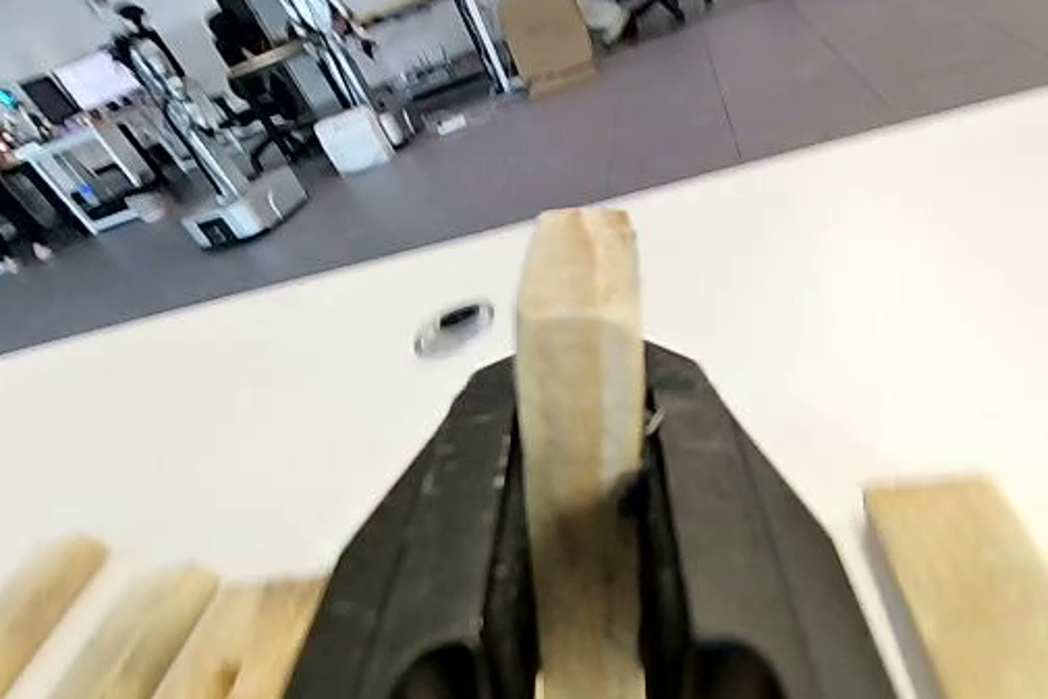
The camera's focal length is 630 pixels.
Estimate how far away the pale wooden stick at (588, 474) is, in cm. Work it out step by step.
Actual size ≈ 1.2 cm
Edges: (525, 478), (635, 472)
Size in pixels = √((635 − 525)² + (478 − 472)²) = 110 px
Distance = focal length × actual size ÷ size in pixels = 630 × 1.2 ÷ 110 = 6.9 cm
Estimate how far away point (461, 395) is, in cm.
7.7
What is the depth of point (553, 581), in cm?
6.9
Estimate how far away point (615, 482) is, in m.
0.07
